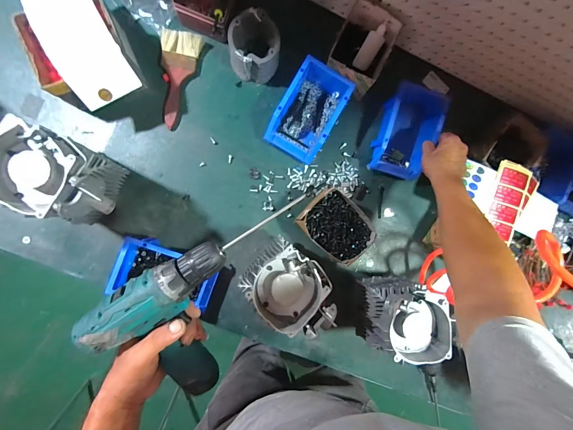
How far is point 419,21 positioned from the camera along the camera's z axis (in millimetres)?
595

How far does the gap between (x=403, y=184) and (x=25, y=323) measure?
5.672ft

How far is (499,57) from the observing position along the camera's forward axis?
1.951 ft

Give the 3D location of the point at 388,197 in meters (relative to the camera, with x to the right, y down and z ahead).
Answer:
(0.242, -0.040, 0.681)

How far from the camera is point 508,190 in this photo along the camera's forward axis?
0.598 metres

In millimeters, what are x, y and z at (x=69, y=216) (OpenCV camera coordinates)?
(-315, 2, 438)

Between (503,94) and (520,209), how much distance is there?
0.276m

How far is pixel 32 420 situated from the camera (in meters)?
1.428

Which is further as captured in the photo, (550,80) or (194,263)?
(550,80)

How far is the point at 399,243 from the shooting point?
27.15 inches

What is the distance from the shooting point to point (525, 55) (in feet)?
1.858

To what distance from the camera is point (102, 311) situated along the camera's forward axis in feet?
1.070

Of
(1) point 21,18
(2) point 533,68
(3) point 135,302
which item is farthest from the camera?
(2) point 533,68

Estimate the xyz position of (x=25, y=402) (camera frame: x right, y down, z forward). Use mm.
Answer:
(-1247, 900, 1418)

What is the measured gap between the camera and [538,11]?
0.482 metres

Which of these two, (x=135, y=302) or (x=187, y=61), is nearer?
(x=135, y=302)

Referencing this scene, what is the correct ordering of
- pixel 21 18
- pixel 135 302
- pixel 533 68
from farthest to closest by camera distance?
pixel 533 68
pixel 21 18
pixel 135 302

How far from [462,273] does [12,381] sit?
195.7 cm

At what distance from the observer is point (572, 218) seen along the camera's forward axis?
72.0 centimetres

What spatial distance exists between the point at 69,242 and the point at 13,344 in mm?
1219

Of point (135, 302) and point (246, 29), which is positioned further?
point (246, 29)

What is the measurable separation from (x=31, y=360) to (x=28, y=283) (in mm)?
371

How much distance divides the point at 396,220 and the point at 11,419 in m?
1.967
